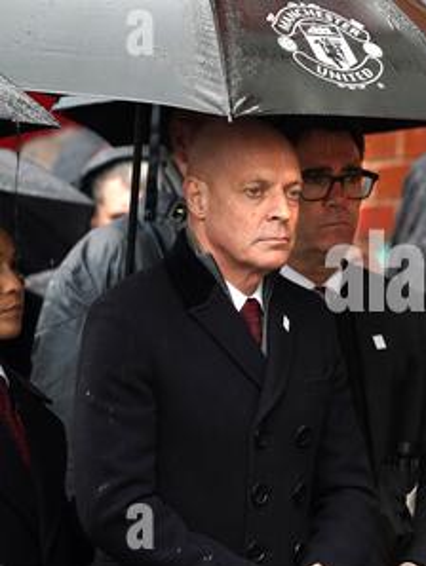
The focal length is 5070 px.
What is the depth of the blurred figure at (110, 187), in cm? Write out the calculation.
Edge pixels: (107, 146), (104, 225)
True span ≈ 27.9 cm
Span in the image = √((107 - 104)² + (225 - 146)²) = 79 px
Depth = focal length × true span / span in the image = 5070 × 27.9 / 79 = 1790.5 cm
